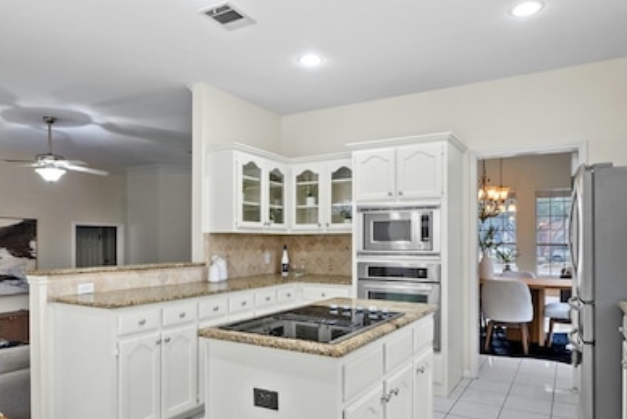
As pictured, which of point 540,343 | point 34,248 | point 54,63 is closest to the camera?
point 54,63

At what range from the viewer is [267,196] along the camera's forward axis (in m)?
4.48

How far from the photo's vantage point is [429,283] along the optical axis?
11.9ft

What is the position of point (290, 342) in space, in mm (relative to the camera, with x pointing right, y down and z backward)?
(-84, 490, -1588)

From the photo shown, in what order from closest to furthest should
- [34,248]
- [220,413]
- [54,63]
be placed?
[220,413] < [54,63] < [34,248]

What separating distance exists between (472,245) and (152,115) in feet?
12.0

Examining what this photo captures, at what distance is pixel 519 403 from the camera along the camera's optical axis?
3.36 meters

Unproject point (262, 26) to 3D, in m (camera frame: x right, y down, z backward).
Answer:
(-0.33, -1.19, -3.12)

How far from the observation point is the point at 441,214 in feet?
11.9

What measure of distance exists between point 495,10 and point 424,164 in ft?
3.98

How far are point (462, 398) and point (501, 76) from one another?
9.15 feet

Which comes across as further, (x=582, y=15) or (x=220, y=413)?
(x=582, y=15)

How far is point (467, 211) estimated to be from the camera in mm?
4165

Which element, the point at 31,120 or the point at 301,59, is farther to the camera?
the point at 31,120

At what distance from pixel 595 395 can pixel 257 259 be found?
3269 millimetres

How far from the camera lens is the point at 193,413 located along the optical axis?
10.5 feet

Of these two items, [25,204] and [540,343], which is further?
[25,204]

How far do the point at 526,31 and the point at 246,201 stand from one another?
2.60 m

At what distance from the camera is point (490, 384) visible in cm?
383

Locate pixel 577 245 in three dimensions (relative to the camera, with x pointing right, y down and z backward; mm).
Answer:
(1749, 246, -2901)

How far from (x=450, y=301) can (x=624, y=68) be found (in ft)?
7.49

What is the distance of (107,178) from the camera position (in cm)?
789

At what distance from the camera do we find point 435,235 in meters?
3.62
